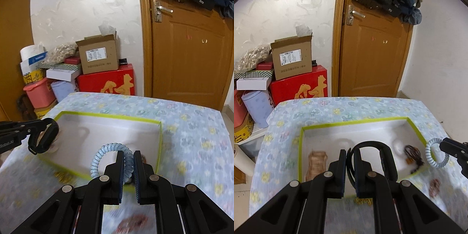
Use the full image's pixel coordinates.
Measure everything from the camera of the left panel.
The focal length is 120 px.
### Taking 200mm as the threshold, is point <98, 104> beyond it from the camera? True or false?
True.

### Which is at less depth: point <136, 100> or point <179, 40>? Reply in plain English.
The closer one is point <136, 100>.

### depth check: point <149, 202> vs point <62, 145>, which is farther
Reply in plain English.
Point <62, 145> sits farther back.

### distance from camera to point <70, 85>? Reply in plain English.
Around 766mm.

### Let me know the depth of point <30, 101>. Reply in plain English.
Close to 790mm.

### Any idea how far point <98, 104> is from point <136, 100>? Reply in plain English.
It comes to 124mm.

